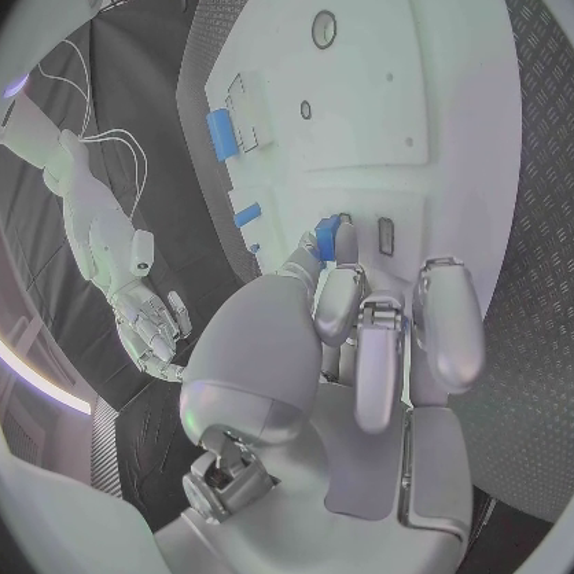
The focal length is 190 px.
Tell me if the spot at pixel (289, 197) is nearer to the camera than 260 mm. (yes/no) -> Yes
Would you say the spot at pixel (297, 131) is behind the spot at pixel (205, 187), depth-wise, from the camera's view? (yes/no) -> No
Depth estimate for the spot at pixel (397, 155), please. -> I'd say 82 mm.
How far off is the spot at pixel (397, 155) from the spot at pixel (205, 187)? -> Roughly 581 mm.
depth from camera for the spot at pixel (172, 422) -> Estimated at 859 mm.
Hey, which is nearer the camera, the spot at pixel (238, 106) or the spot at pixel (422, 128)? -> The spot at pixel (422, 128) is nearer the lens.
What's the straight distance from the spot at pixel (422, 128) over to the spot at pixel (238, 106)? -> roughly 184 mm
